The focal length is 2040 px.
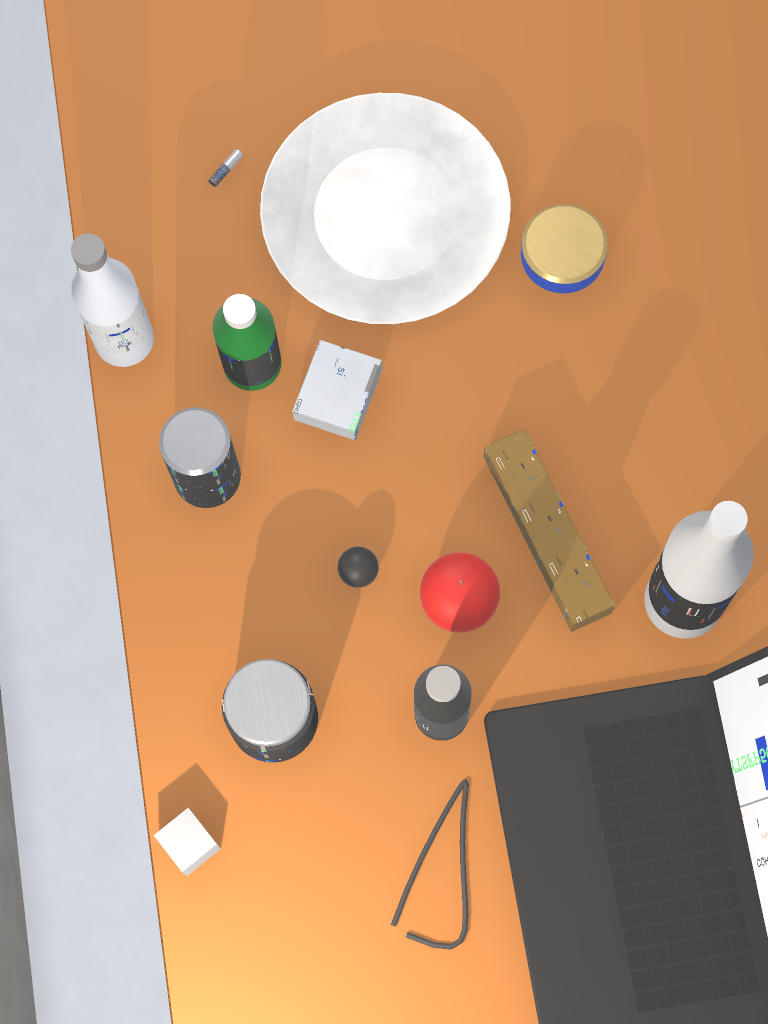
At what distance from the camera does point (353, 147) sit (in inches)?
82.32

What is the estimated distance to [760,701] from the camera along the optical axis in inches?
73.00

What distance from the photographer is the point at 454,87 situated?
6.934 ft

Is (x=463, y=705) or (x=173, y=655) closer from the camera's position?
(x=463, y=705)

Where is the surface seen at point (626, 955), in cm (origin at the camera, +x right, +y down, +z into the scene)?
(22.1, 40.5, 186.8)

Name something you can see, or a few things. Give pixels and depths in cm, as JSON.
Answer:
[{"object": "bottle", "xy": [247, 342], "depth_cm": 191.9}, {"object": "plate", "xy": [385, 208], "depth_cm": 207.5}]

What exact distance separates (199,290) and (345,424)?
0.706 ft

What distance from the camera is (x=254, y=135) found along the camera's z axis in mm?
2103

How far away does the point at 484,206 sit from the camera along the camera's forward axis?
6.771 ft

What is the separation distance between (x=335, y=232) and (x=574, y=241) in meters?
0.242

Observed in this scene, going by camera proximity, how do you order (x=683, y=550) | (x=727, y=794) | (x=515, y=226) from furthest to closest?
1. (x=515, y=226)
2. (x=727, y=794)
3. (x=683, y=550)

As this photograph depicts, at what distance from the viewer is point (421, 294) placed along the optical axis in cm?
204.1

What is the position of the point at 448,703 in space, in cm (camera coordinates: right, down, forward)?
(5.7, 16.9, 180.4)

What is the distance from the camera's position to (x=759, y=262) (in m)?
2.056

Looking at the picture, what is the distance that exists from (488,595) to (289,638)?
0.201 metres

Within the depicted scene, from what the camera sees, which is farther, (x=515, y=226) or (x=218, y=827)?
(x=515, y=226)

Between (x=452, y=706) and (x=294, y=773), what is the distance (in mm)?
202

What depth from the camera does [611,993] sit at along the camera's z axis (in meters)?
1.859
